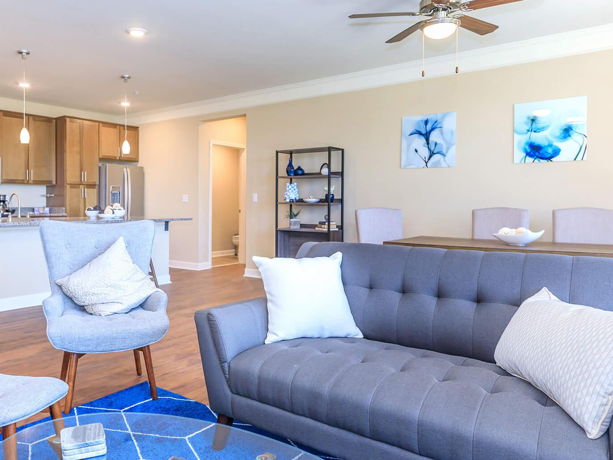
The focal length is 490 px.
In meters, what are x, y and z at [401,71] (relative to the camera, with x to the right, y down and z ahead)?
(1.02, -1.73, 5.47)

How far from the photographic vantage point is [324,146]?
6048 mm

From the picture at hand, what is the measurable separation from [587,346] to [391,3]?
3.07 meters

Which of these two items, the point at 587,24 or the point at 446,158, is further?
the point at 446,158

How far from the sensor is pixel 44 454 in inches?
53.2

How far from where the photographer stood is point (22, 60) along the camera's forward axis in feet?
15.9

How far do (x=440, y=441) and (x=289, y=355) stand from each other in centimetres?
67

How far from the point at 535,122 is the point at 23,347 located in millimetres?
4778

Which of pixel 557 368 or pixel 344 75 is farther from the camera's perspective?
pixel 344 75

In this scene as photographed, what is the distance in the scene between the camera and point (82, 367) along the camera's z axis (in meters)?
3.05

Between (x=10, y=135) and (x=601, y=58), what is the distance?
23.1ft

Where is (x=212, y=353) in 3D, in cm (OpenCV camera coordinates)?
(-41, 53, 209)

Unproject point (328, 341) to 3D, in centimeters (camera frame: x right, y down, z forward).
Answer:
(9, 50, 226)

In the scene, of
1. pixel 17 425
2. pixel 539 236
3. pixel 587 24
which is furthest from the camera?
pixel 587 24

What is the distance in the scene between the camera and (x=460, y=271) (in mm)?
2310

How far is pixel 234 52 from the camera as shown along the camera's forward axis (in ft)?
15.9

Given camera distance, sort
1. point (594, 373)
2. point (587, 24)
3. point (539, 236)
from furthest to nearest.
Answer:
point (587, 24)
point (539, 236)
point (594, 373)

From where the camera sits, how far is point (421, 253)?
246cm

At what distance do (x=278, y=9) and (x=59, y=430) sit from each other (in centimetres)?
337

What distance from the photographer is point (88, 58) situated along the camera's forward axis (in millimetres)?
4841

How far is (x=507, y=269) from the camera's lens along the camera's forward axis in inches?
87.8

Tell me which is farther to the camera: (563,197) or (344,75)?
(344,75)

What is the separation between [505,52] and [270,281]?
386 cm
